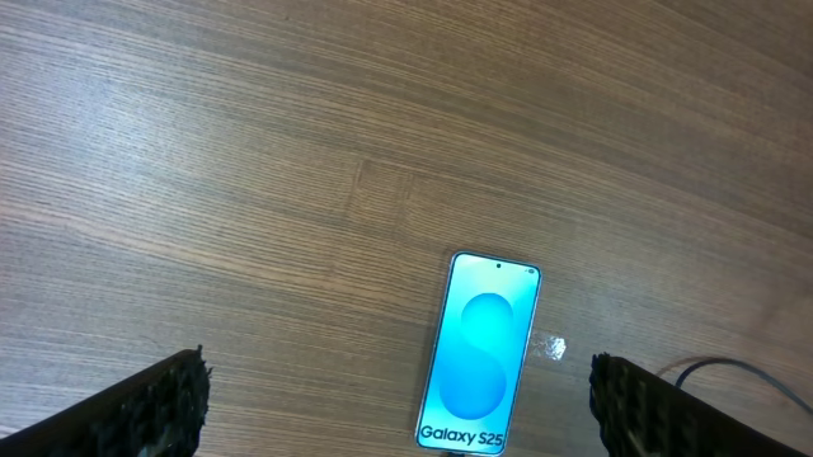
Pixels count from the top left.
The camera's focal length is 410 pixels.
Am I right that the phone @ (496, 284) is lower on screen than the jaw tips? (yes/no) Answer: No.
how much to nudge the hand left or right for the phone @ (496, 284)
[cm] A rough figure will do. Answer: 7 cm to the right.
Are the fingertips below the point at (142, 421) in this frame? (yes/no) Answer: No.
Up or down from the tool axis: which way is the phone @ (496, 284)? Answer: Down.
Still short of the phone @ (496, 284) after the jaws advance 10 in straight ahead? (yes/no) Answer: No.
